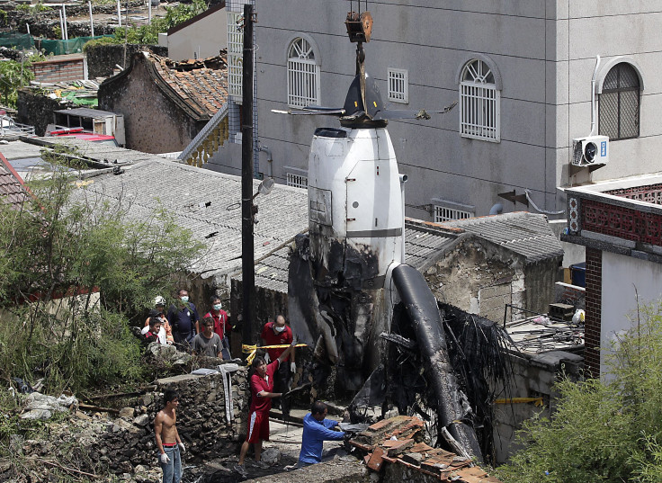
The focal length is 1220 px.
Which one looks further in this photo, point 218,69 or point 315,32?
point 218,69

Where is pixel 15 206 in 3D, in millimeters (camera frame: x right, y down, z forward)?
(-4962, -552, 19266)

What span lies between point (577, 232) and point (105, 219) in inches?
280

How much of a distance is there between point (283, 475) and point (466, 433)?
9.49 feet

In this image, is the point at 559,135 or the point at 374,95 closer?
the point at 374,95

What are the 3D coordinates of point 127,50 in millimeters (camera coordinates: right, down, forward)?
(-9154, -8568, 55000)

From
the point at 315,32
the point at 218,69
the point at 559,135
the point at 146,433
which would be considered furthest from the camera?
the point at 218,69

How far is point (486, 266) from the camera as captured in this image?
2022cm

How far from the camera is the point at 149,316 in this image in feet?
62.1

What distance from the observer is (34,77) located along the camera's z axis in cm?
5516

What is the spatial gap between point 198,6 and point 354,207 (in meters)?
50.7

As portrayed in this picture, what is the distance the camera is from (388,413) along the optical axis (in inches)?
631

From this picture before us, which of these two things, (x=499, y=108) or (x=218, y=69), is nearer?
(x=499, y=108)

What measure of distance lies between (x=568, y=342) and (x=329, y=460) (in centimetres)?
660

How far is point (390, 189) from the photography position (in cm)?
1695

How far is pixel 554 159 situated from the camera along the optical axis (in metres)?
24.5

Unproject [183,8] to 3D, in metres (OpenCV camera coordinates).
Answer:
(-7.89, -12.50, 65.69)

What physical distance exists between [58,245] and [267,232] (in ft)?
22.6

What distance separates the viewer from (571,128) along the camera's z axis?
2456 cm

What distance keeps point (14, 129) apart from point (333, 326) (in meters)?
25.3

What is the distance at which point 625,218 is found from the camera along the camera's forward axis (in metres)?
16.6

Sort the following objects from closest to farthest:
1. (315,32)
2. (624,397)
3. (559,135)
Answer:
1. (624,397)
2. (559,135)
3. (315,32)

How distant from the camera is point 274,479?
12.8 metres
